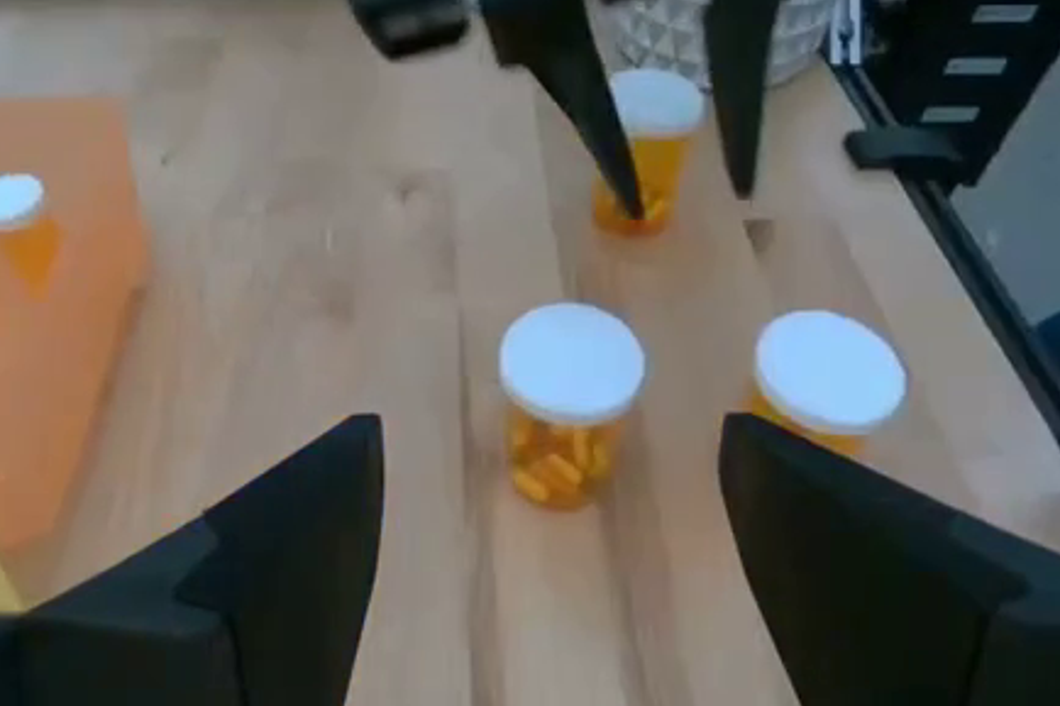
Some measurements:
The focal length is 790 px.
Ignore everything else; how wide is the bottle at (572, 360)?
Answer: 0.037 metres.
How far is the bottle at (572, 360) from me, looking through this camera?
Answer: 0.245 metres.
